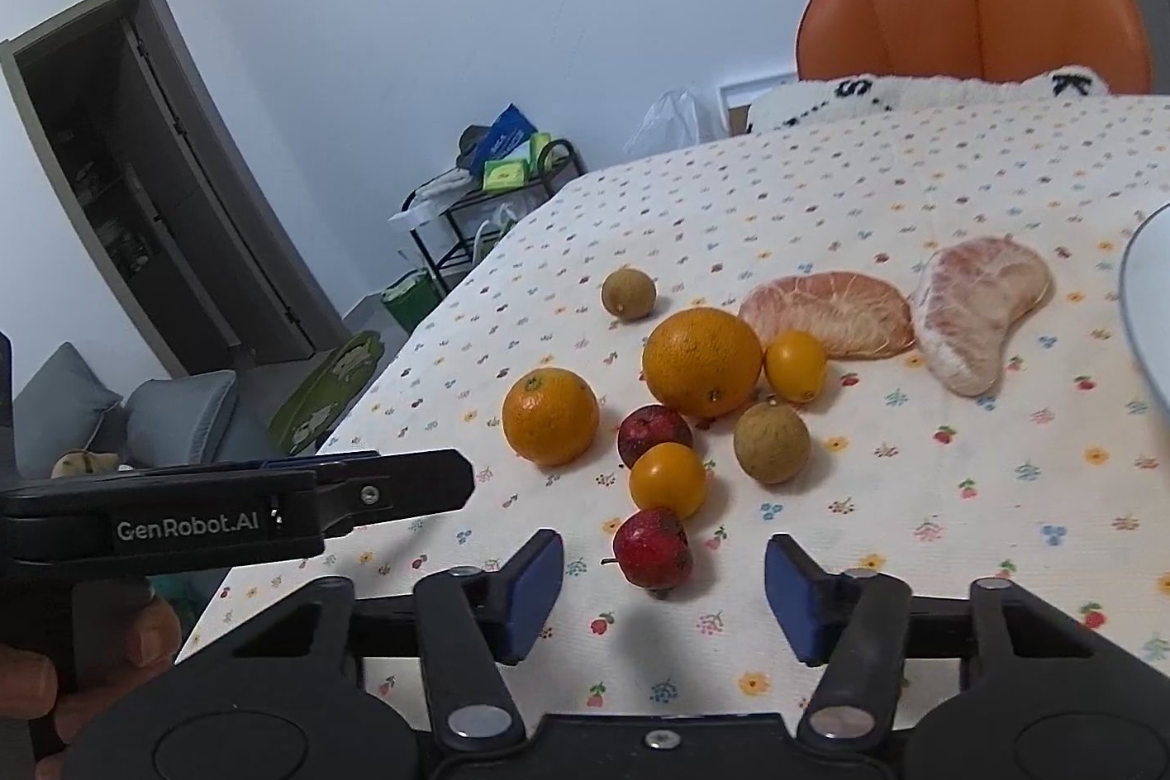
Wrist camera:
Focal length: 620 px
<question>How much jaw opening does the big orange located at <701, 360> require? Give it in centimeters. Reply in plain English.</question>
<answer>It's about 4.2 cm across.</answer>
<question>How much jaw opening does the brown-green round fruit located at <770, 438> require? Give it in centimeters. Reply in plain English.</question>
<answer>It's about 2.4 cm across.</answer>
<question>What distance is the small orange fruit located at <669, 476> from the camera at? Give it in centimeters. Reply in plain English.</question>
<answer>Estimated at 19.2 cm.</answer>
<question>What's the length of the vector from the brown-green round fruit located at <770, 438> to the big orange located at <701, 360>? Give it in centimeters. Reply in plain English.</question>
<answer>It's about 4.1 cm.</answer>
